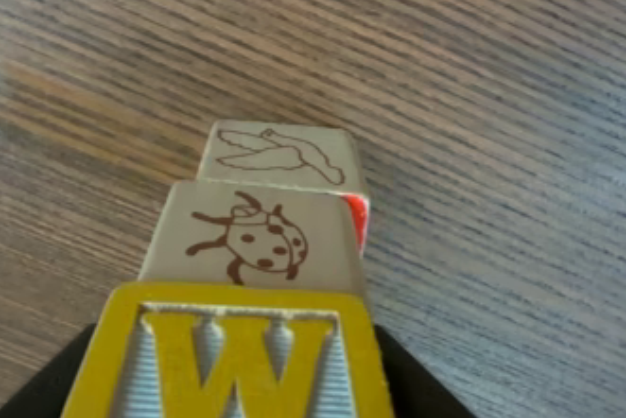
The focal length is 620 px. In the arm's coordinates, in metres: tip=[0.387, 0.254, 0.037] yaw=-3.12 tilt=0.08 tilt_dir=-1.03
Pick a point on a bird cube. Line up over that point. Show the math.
Bird cube: at (273, 156)
Going straight down, the gripper lands at: (245, 211)
Gap right in the image ≈ 0.005 m
Gap up in the image ≈ 0.022 m
Image right, in the arm's axes = (cos(yaw), sin(yaw)) = (cos(-3.12), sin(-3.12)) = (-1.000, -0.022)
Image up, in the arm's axes = (-sin(yaw), cos(yaw)) = (0.022, -1.000)
Move = gap right × image right + gap up × image up = 0.005 × (-1.000, -0.022) + 0.022 × (0.022, -1.000) = (-0.005, -0.022) m
Target = tip + move = (0.387, 0.254) + (-0.005, -0.022) = (0.382, 0.232) m
Distance to move = √((-0.005)² + (-0.022)²) = 0.023 m
Lined up to begin with (within 0.02 m)? 0.023 ≥ 0.02, so no
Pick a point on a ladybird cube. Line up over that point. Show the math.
Ladybird cube: at (248, 235)
Going straight down, the gripper lands at: (245, 211)
Gap right in the image ≈ 0.001 m
Gap up in the image ≈ 0.021 m (measured in the arm's xy plane; from this camera angle, the point appears below the landing spot)
Image right, in the arm's axes = (cos(yaw), sin(yaw)) = (cos(-3.12), sin(-3.12)) = (-1.000, -0.022)
Image up, in the arm's axes = (-sin(yaw), cos(yaw)) = (0.022, -1.000)
Move = gap right × image right + gap up × image up = 0.001 × (-1.000, -0.022) + 0.021 × (0.022, -1.000) = (-0.001, -0.021) m
Target = tip + move = (0.387, 0.254) + (-0.001, -0.021) = (0.386, 0.233) m
Distance to move = √((-0.001)² + (-0.021)²) = 0.021 m
Lined up to begin with (within 0.02 m)? 0.021 ≥ 0.02, so no
